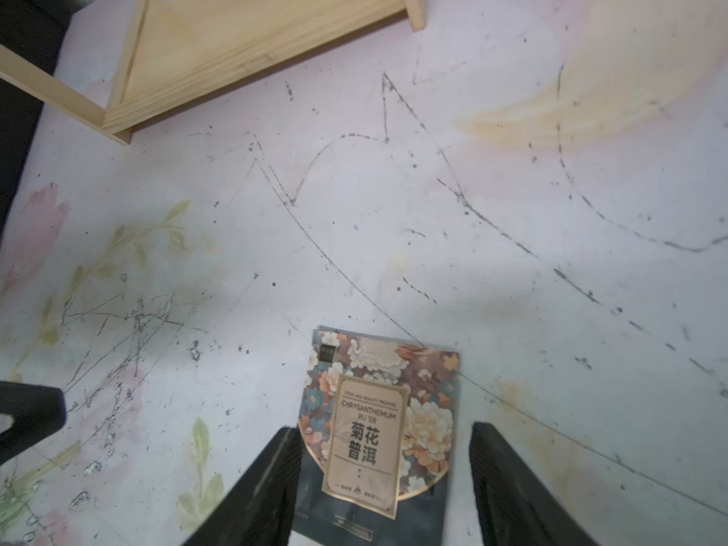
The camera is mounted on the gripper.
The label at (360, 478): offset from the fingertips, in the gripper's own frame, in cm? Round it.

left 1, then down 6, then forward 2

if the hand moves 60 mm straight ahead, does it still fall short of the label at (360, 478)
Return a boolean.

False

